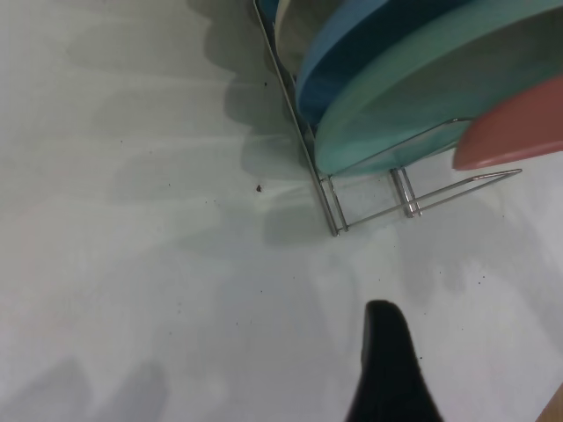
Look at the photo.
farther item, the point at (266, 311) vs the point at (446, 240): The point at (446, 240).
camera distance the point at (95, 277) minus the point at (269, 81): -10.4 cm.
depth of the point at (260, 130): 36.0 cm.
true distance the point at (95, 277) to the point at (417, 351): 23.6 cm.
